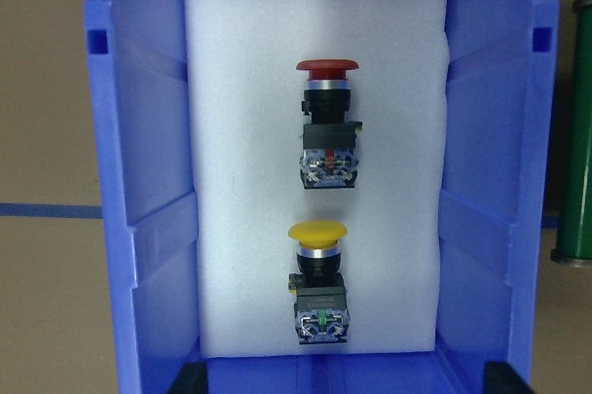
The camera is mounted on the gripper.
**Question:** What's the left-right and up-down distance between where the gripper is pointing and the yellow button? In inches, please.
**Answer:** 0.5 to the left; 1.1 up

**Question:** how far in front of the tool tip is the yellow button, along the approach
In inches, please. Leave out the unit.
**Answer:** 5.0

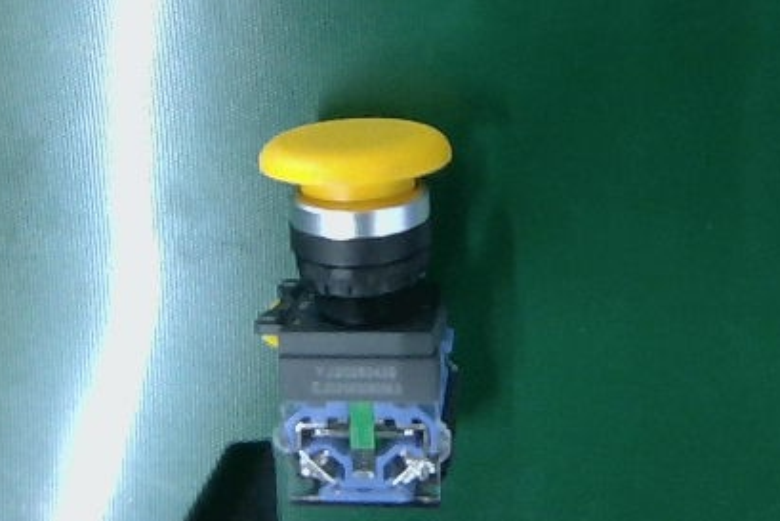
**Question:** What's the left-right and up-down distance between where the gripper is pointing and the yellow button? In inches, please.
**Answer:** 1.4 to the left; 2.0 up

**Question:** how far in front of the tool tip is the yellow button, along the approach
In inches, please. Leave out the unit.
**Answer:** 0.5

